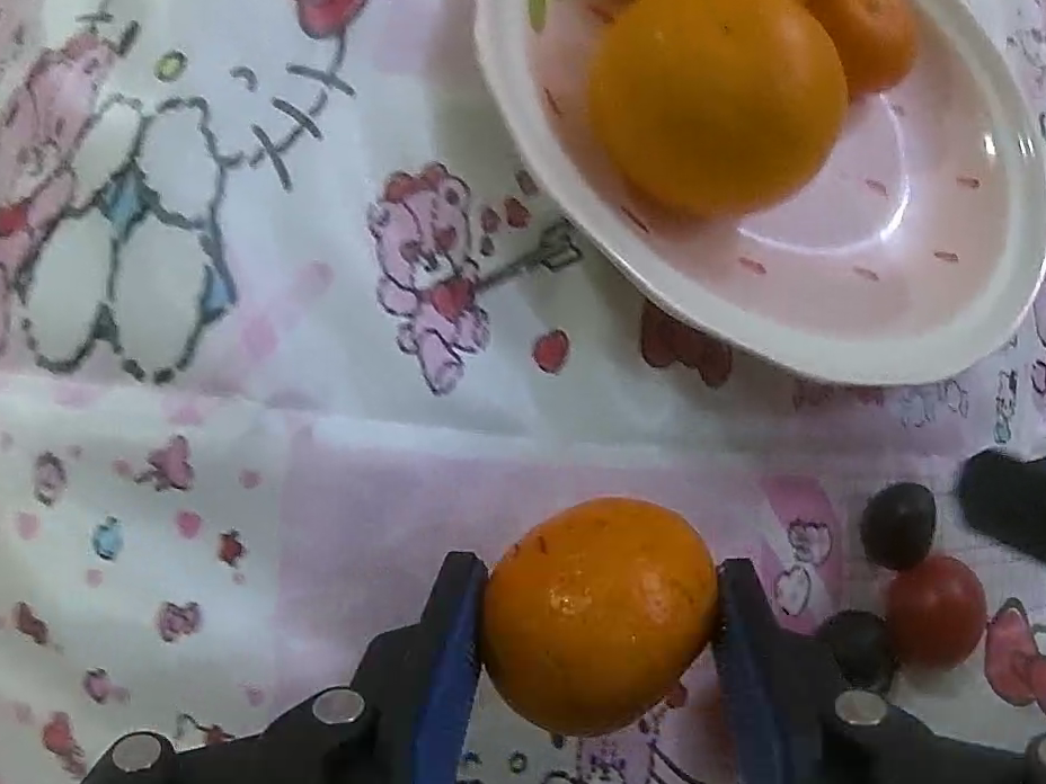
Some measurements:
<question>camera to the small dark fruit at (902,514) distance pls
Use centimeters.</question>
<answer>Its depth is about 17.3cm.</answer>
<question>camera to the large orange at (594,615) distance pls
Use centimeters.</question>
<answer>Its depth is about 9.9cm.</answer>
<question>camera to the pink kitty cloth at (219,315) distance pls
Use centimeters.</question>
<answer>Its depth is about 12.9cm.</answer>
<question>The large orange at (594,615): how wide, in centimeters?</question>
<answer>About 4.1cm across.</answer>
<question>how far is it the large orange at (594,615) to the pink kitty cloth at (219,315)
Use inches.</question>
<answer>Approximately 3.8in.</answer>
